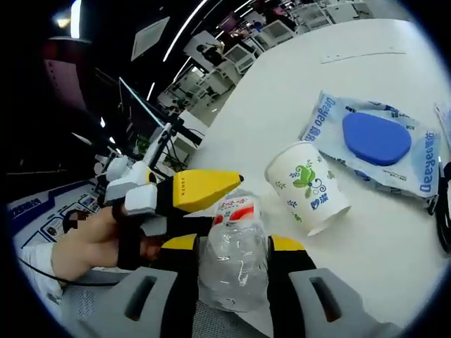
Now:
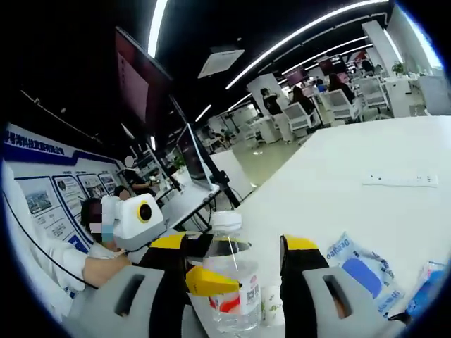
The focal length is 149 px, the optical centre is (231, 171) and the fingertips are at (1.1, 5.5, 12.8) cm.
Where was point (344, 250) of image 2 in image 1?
[332, 110]
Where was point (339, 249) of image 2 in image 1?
[326, 110]
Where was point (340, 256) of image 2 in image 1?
[332, 118]
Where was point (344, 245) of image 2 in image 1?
[330, 104]
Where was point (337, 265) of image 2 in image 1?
[333, 129]
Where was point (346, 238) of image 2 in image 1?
[327, 96]
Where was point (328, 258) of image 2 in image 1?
[319, 125]
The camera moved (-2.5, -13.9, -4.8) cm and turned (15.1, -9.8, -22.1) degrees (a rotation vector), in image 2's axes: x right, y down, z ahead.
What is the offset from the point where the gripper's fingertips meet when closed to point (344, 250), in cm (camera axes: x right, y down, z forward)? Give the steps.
Same point in image 1: (332, 110)
Lens distortion: too large to triangulate
Depth by eye ≈ 20.2 cm
Right of the camera ≈ 22.6 cm
Down from the camera ≈ 15.9 cm
From the fingertips = (right, down, depth) − fingertips = (22.6, 15.9, 20.2) − (1.1, 5.5, 12.8) = (21.5, 10.4, 7.4) cm
Between the fingers? no
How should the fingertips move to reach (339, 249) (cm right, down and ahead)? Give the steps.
Same point in image 1: (326, 110)
Lens distortion: too large to triangulate
Depth by eye ≈ 20.8 cm
Right of the camera ≈ 21.5 cm
Down from the camera ≈ 15.7 cm
From the fingertips = (right, down, depth) − fingertips = (21.5, 15.7, 20.8) − (1.1, 5.5, 12.8) = (20.4, 10.2, 8.0) cm
Between the fingers? no
